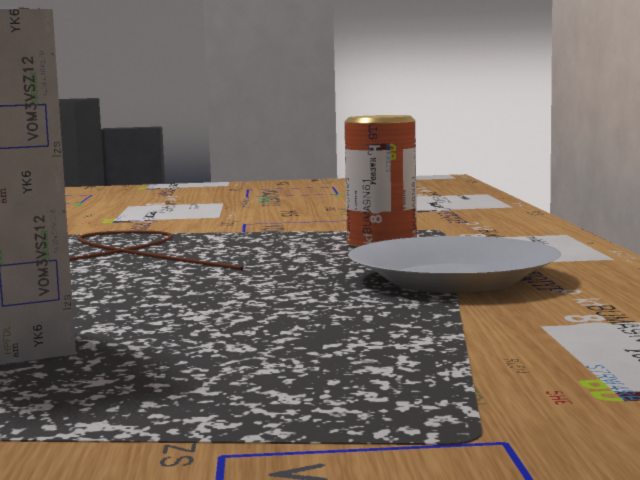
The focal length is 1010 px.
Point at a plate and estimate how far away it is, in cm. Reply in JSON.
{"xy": [454, 260], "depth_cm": 84.1}
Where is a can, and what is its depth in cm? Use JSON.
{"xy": [380, 178], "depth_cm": 91.4}
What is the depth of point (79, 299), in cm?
75.7
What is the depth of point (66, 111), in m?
3.185
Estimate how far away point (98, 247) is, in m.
0.989
